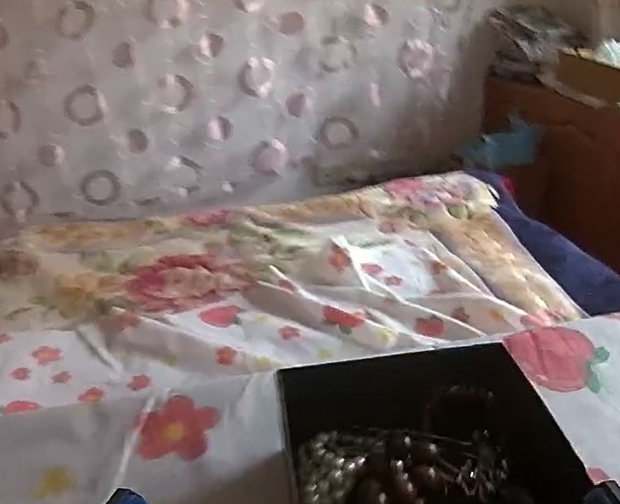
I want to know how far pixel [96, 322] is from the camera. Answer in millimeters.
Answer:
917 millimeters.
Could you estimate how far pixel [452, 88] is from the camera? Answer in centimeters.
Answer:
208.7 centimeters, roughly.
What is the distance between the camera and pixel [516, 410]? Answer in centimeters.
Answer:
25.9 centimeters from the camera.
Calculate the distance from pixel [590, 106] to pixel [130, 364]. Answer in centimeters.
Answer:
Around 157.3 centimeters, point to point.
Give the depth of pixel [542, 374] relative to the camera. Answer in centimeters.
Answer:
The camera is 33.9 centimeters from pixel [542, 374].
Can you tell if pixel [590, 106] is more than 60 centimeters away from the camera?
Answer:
yes
